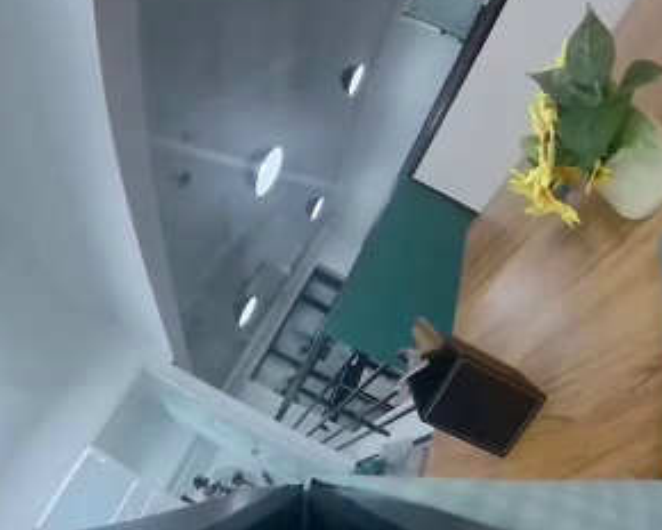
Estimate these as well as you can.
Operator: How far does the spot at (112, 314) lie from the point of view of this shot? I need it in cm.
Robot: roughly 276.9 cm
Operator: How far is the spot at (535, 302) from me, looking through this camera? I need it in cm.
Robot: roughly 44.2 cm
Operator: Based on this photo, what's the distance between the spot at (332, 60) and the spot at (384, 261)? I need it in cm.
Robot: roughly 477.6 cm
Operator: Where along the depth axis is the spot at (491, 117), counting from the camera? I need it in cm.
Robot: roughly 71.7 cm
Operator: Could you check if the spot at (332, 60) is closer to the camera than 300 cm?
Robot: no
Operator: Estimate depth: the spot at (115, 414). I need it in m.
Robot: roughly 2.474 m
